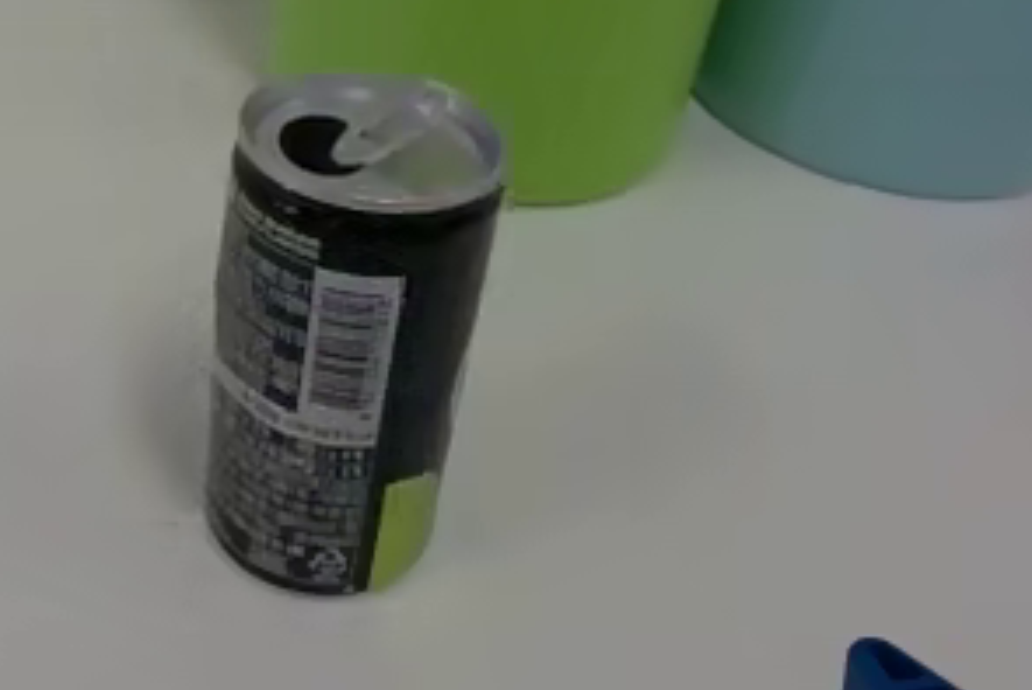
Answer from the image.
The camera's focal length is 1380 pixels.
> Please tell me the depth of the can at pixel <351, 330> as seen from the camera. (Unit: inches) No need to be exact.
Looks like 10 inches.
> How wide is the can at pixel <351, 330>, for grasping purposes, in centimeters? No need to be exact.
Close to 5 centimeters.
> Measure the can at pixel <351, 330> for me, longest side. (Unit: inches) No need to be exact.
4 inches end to end.
